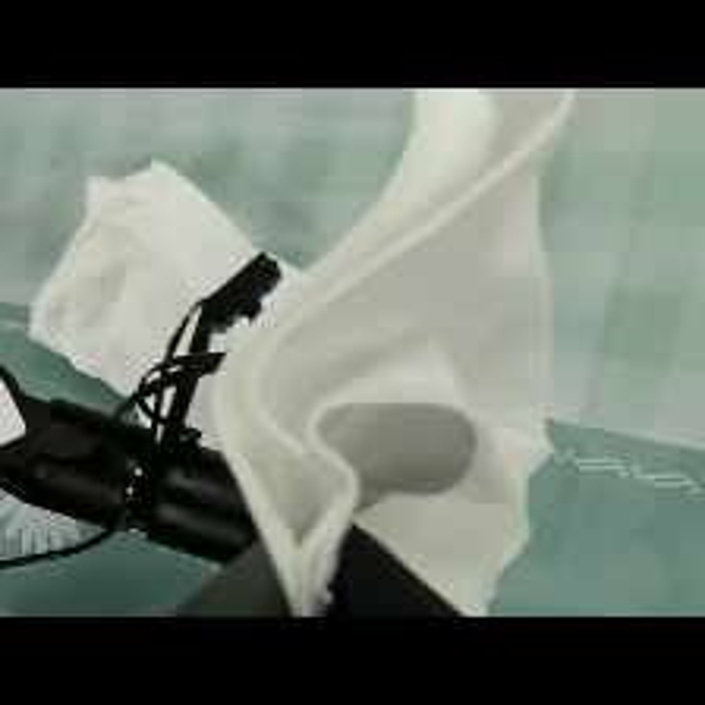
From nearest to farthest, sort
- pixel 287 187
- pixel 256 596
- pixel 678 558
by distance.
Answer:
pixel 256 596, pixel 678 558, pixel 287 187

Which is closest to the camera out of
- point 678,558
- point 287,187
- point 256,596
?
point 256,596

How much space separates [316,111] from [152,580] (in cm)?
34.7

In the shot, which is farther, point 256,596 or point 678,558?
point 678,558

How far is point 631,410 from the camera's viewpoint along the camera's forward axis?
0.380 m

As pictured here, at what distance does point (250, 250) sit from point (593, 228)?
0.226m

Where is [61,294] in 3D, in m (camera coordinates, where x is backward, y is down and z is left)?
(-0.573, -0.078, 0.194)

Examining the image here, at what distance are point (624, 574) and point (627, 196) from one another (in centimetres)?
20.1

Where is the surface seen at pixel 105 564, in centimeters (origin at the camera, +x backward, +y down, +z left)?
(-53.5, 12.8, 14.9)

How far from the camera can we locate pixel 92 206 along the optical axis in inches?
22.52

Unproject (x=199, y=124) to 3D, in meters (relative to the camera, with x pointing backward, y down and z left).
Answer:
(-0.543, -0.202, 0.080)

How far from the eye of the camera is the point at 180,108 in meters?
0.554

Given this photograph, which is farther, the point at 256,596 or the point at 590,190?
the point at 590,190

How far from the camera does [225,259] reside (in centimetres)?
51.5

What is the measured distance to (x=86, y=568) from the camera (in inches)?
21.40

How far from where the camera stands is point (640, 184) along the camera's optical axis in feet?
1.279

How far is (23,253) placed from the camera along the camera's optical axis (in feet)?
2.035

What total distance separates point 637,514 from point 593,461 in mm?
34

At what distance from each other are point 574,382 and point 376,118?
0.216 m

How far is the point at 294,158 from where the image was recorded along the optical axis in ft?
1.636

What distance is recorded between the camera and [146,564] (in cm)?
51.7

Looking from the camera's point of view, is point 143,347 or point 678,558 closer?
point 678,558

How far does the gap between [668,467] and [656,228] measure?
12.6 centimetres
